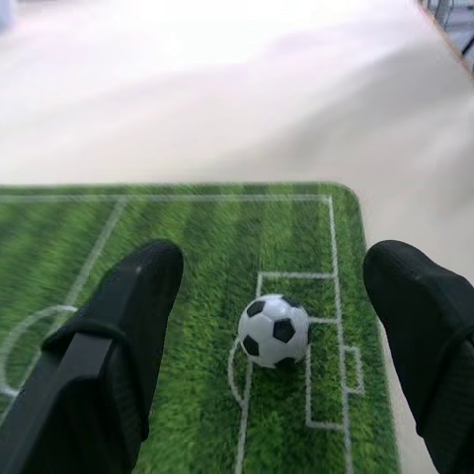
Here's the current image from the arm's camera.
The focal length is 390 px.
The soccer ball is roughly 2.3 centimeters across.
